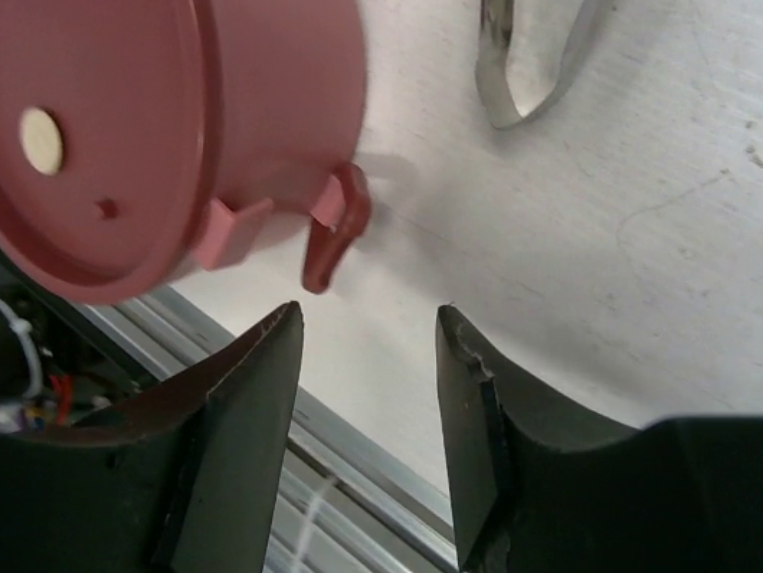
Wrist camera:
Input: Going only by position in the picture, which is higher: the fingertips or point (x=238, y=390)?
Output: the fingertips
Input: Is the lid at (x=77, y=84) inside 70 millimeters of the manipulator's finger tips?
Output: no
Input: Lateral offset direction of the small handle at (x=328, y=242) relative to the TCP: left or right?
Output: left
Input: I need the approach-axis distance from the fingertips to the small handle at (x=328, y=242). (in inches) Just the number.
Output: 1.2
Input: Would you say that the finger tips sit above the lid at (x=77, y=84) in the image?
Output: no
